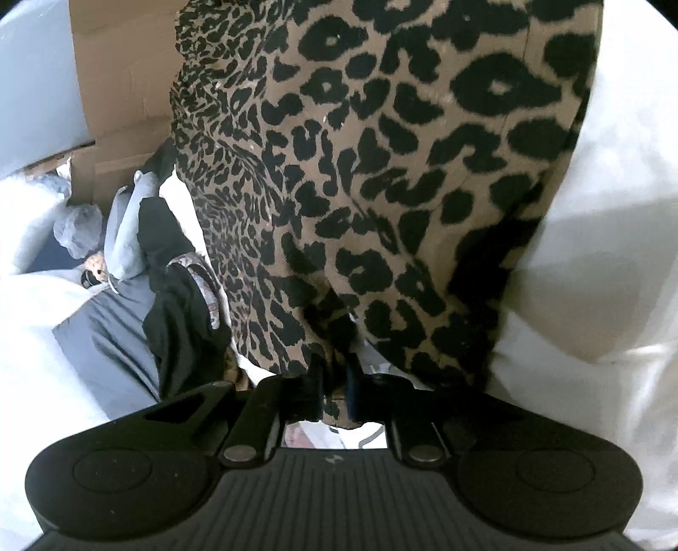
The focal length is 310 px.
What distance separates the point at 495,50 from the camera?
0.203 ft

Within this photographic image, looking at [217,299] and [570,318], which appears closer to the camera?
[570,318]

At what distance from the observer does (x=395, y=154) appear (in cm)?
10.7

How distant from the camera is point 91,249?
2.373 feet

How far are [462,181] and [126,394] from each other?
896 mm

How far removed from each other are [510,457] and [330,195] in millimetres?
131

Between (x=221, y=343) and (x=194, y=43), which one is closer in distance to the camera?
(x=194, y=43)

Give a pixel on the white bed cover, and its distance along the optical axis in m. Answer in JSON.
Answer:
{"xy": [593, 297], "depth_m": 0.066}

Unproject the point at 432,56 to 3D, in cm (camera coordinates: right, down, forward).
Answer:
(3.2, -7.5, 7.9)

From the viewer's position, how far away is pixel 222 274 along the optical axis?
40.5 cm

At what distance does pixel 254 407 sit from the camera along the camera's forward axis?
0.075m

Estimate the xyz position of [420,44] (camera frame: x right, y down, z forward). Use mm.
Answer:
(29, -82, 80)

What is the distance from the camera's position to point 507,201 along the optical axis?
2.97 inches

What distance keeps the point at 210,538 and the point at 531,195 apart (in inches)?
4.12

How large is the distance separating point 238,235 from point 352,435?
223 millimetres

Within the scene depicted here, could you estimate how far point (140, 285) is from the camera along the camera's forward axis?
27.42 inches

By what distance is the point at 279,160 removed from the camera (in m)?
0.169

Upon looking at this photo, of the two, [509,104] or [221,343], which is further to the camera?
[221,343]

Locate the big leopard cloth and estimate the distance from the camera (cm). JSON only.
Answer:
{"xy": [381, 190], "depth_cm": 11.0}
